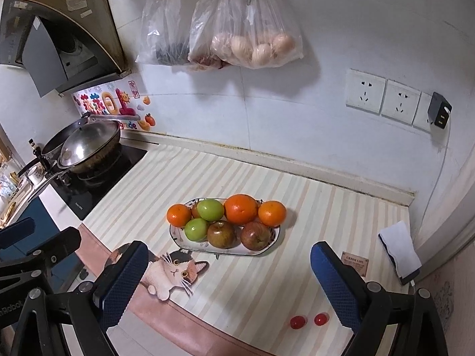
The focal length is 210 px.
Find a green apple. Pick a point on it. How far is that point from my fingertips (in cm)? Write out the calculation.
Where the fingertips would meet: pixel (230, 241), depth ≈ 12.9 cm
Green apple: pixel (210, 209), depth ≈ 46.4 cm
Forward = object depth - fingertip depth = 46.4 - 12.9 = 33.5 cm
Right of the fingertips ≈ -4.3 cm
Down from the fingertips ≈ 1.8 cm
Distance = sqrt(forward^2 + right^2 + down^2) = sqrt(33.5^2 + (-4.3)^2 + 1.8^2) = 33.8 cm
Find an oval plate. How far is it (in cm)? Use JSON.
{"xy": [182, 242], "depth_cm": 49.4}
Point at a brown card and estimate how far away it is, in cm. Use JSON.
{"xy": [359, 263], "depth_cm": 39.2}
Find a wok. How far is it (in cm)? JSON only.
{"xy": [88, 145], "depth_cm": 63.3}
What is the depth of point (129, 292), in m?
0.084
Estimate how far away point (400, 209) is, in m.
0.457
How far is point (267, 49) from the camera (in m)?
0.328
